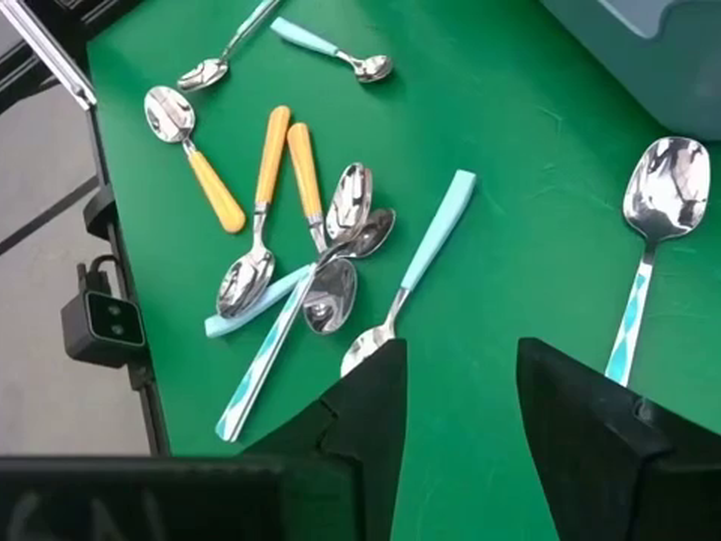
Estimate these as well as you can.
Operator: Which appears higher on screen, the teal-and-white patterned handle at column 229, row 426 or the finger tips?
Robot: the finger tips
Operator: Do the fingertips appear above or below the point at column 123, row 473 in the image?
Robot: above
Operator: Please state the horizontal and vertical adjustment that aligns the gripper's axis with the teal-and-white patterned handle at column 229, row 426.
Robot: 13cm to the left and 14cm down
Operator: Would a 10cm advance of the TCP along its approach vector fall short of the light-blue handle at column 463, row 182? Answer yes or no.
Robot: yes
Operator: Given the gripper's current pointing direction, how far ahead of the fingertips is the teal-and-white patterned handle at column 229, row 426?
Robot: 16cm
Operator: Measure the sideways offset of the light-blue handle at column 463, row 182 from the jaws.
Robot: 2cm to the right
